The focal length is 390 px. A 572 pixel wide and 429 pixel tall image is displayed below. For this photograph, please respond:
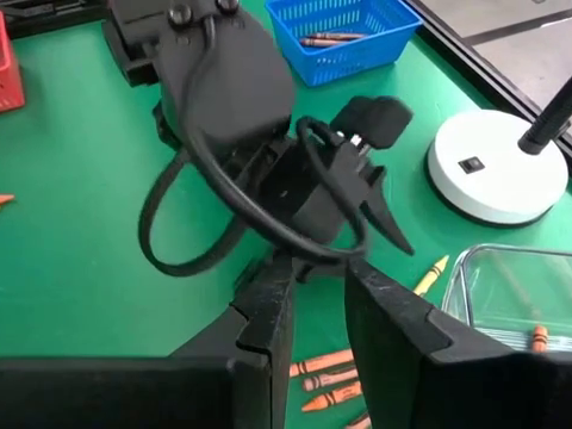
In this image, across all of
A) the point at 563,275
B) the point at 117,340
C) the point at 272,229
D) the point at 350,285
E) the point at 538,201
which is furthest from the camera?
the point at 538,201

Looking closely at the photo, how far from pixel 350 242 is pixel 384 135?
0.11 meters

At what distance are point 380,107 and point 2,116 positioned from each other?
0.42 meters

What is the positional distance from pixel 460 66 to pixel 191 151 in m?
0.42

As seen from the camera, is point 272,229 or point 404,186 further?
point 404,186

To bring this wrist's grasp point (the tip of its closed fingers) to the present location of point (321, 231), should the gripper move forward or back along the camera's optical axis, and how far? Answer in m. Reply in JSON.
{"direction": "forward", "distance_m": 0.118}

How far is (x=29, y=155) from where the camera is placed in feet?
1.31

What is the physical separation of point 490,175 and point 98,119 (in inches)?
15.98

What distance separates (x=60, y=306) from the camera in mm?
313

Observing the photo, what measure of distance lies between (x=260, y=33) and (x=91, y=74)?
0.37 metres

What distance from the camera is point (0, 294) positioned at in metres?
0.32

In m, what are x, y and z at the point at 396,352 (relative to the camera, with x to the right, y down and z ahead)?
(0.020, 0.025, 0.071)

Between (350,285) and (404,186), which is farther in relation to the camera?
(404,186)

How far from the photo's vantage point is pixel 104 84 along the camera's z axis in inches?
18.03

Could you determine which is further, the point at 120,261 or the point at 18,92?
the point at 18,92

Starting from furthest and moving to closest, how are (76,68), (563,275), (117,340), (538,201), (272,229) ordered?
(76,68) → (538,201) → (117,340) → (563,275) → (272,229)

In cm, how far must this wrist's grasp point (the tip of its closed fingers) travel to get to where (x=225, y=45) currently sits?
12.5

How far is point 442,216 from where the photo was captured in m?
0.36

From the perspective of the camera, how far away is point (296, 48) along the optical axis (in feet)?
1.38

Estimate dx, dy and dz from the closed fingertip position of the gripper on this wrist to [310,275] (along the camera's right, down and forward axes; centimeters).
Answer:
(0.6, 2.5, 16.4)

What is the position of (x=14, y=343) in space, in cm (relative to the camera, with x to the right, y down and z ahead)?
(-20.8, 9.9, 29.7)

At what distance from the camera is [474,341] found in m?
0.06

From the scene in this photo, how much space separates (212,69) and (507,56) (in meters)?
2.09

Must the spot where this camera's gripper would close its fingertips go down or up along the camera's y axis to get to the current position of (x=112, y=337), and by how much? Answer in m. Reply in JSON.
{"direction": "down", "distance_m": 0.078}

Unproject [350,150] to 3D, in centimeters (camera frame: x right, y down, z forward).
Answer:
(3.7, -3.7, 22.3)

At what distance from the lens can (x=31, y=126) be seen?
42.0 cm

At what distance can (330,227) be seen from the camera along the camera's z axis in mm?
230
